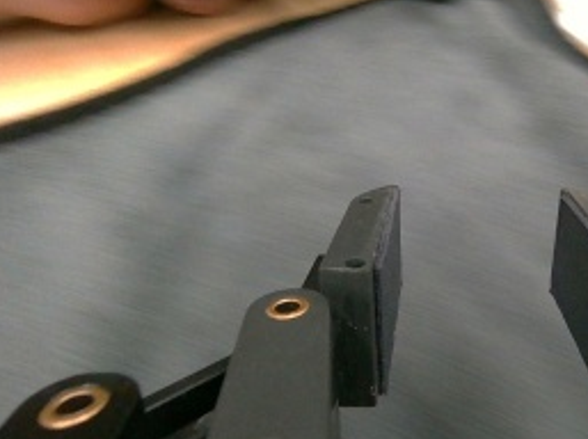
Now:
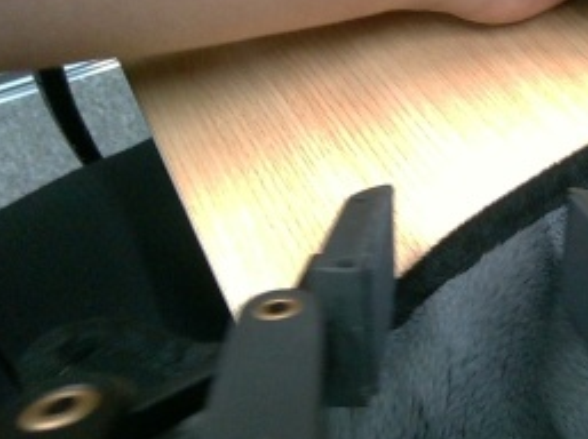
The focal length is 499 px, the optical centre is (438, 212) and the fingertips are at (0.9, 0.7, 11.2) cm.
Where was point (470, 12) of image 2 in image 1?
[43, 17]
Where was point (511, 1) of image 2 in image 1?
[60, 8]
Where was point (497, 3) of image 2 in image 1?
[50, 9]
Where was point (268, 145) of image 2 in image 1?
out of view
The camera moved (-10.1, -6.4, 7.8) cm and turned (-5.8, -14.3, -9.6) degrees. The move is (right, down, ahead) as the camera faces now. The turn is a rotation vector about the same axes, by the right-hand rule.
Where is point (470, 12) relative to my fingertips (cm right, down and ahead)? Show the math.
In image 1: (43, 17)
Lens distortion: small
Corrected for the turn = (43, 17) rotated by (5.8, 14.3, 9.6) degrees = (238, -60)
Parallax in x = 238 − 470 = -232 px
Pixels from centre = 238 − 438 = -200 px
Depth = (focal length × move right − pixels from centre × move ahead) ÷ parallax = (499 × (-10.1) − (-200) × 7.8) ÷ (-232) = (-5039.9 − (-1560)) ÷ (-232) = -3479.9 ÷ (-232) = 15.0 cm
Right of the camera = (x − centre x) × depth ÷ focal length = (470 − 438) × 15.0 ÷ 499 = 1.0 cm
Down from the camera = (y − centre y) × depth ÷ focal length = (12 − 212) × 15.0 ÷ 499 = -6.0 cm
Offset = (right, down, depth) − fingertips = (1.0, -6.0, 15.0) − (0.9, 0.7, 11.2) = (0.1, -6.7, 3.8) cm
Between the fingers? no
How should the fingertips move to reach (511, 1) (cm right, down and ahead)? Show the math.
In image 1: (60, 8)
Lens distortion: small
Corrected for the turn = (60, 8) rotated by (5.8, 14.3, 9.6) degrees = (252, -68)
Parallax in x = 252 − 511 = -259 px
Pixels from centre = 252 − 438 = -186 px
Depth = (focal length × move right − pixels from centre × move ahead) ÷ parallax = (499 × (-10.1) − (-186) × 7.8) ÷ (-259) = (-5039.9 − (-1450.8)) ÷ (-259) = -3589.1 ÷ (-259) = 13.9 cm
Right of the camera = (x − centre x) × depth ÷ focal length = (511 − 438) × 13.9 ÷ 499 = 2.0 cm
Down from the camera = (y − centre y) × depth ÷ focal length = (1 − 212) × 13.9 ÷ 499 = -5.9 cm
Offset = (right, down, depth) − fingertips = (2.0, -5.9, 13.9) − (0.9, 0.7, 11.2) = (1.1, -6.6, 2.7) cm
Between the fingers? no
